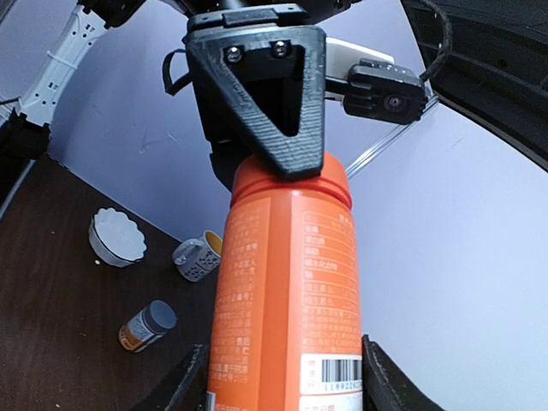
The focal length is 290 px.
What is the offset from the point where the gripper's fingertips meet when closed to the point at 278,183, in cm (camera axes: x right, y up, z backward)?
(-0.1, 6.1, -0.6)

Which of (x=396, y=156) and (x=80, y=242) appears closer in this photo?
(x=80, y=242)

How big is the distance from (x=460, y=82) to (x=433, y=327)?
284.6 centimetres

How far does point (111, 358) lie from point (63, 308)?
111 mm

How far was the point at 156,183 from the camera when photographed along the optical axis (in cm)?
73.7

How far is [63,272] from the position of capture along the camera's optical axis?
0.397 meters

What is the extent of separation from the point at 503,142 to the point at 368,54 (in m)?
0.801

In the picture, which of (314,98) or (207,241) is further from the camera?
(207,241)

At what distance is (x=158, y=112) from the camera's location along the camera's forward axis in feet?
2.075

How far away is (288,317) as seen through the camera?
0.073 metres

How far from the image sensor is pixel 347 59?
161 millimetres

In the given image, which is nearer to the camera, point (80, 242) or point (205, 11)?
point (205, 11)

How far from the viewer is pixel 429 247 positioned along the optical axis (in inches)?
26.80

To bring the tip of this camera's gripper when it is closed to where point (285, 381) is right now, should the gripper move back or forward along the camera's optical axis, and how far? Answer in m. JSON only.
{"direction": "back", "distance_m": 0.029}

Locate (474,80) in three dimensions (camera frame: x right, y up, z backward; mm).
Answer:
(1981, 1242, -2277)

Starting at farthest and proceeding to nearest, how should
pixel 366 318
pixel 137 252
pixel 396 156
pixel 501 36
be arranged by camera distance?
pixel 501 36 > pixel 396 156 > pixel 366 318 > pixel 137 252

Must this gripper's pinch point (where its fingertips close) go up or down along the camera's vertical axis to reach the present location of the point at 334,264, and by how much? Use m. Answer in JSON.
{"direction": "up", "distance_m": 0.036}

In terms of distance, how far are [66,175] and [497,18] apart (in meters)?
2.675

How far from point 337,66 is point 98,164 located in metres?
0.684

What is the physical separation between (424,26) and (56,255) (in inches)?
128.54

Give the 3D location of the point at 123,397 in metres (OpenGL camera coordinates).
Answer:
(-0.237, -0.298, -0.332)

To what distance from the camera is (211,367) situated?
7.6 centimetres

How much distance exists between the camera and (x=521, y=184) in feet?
1.931

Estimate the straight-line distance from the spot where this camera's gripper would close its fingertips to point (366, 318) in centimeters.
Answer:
67.4

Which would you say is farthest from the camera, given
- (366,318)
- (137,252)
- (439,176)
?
(439,176)

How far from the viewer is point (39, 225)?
40.3 cm

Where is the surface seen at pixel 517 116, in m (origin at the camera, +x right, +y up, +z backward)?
(2.056, 0.750, -1.822)
